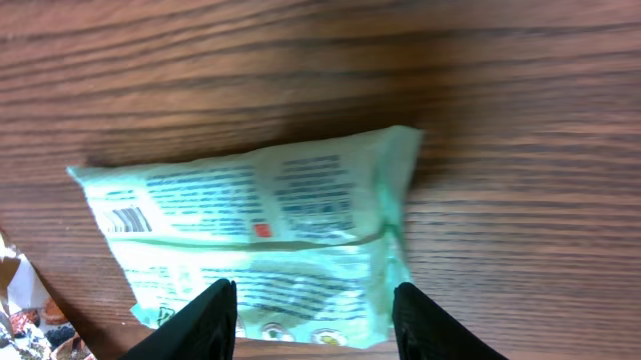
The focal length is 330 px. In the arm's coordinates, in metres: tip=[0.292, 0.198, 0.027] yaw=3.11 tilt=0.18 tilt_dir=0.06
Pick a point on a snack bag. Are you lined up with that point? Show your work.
Snack bag: at (274, 218)
Going straight down, the gripper lands at: (327, 257)
Offset right in the picture ≈ -0.018 m
Offset up in the picture ≈ 0.012 m
Picture right, in the arm's axes = (cos(yaw), sin(yaw)) = (cos(3.11), sin(3.11)) = (-1.000, 0.032)
Picture up, in the arm's axes = (-sin(yaw), cos(yaw)) = (-0.032, -1.000)
Move = offset right · picture right + offset up · picture up = -0.018 · (-1.000, 0.032) + 0.012 · (-0.032, -1.000) = (0.018, -0.013) m
Goal = tip + move = (0.292, 0.198) + (0.018, -0.013) = (0.310, 0.185) m
Length of the move = √(0.018² + (-0.013)²) = 0.022 m
Lined up (within 0.02 m)? 0.022 ≥ 0.02, so no
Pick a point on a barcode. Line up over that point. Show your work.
Barcode: at (127, 221)
Going straight down, the gripper lands at: (327, 257)
Offset right in the picture ≈ -0.081 m
Offset up in the picture ≈ 0.001 m
Picture right, in the arm's axes = (cos(yaw), sin(yaw)) = (cos(3.11), sin(3.11)) = (-1.000, 0.032)
Picture up, in the arm's axes = (-sin(yaw), cos(yaw)) = (-0.032, -1.000)
Move = offset right · picture right + offset up · picture up = -0.081 · (-1.000, 0.032) + 0.001 · (-0.032, -1.000) = (0.081, -0.004) m
Goal = tip + move = (0.292, 0.198) + (0.081, -0.004) = (0.373, 0.194) m
Length of the move = √(0.081² + (-0.004)²) = 0.081 m
Lined up before the move (within 0.02 m)? 0.081 ≥ 0.02, so no
